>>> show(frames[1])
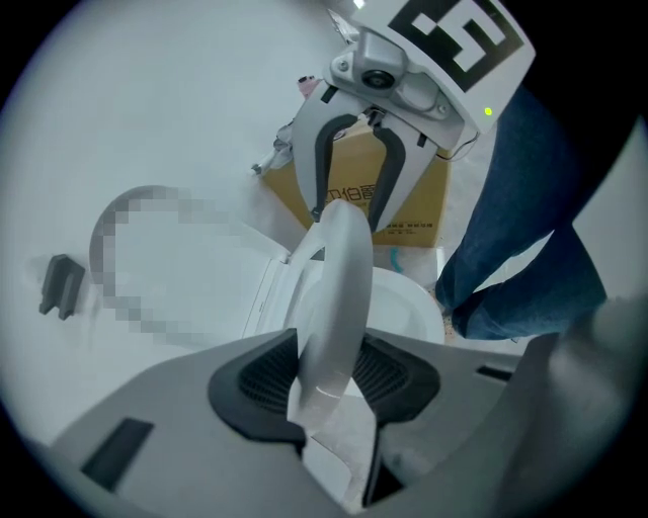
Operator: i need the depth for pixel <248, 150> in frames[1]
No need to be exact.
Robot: 636mm
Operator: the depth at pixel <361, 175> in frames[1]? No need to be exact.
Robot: 527mm
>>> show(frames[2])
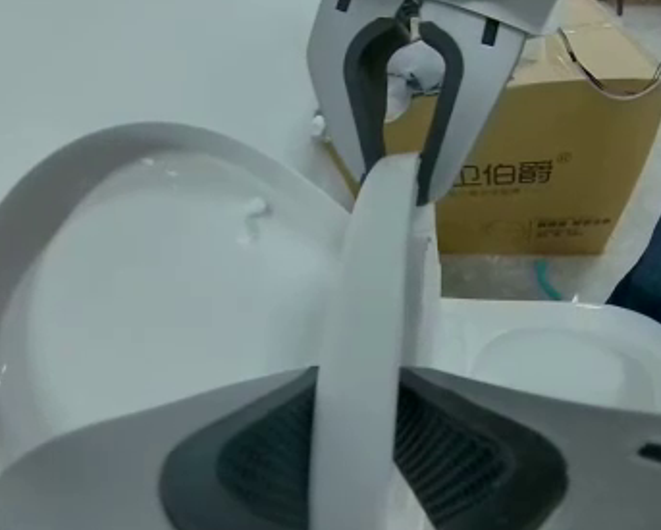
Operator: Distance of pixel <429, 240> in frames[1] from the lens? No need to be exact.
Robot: 707mm
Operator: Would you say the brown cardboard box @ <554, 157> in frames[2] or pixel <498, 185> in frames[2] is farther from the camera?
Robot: pixel <498, 185> in frames[2]
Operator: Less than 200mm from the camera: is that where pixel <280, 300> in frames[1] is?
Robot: no
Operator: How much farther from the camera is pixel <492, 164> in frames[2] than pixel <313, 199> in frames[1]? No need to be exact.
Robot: 481mm
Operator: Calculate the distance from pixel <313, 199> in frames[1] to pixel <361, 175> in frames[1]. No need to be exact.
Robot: 508mm
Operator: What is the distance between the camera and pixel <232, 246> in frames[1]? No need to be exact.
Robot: 437mm
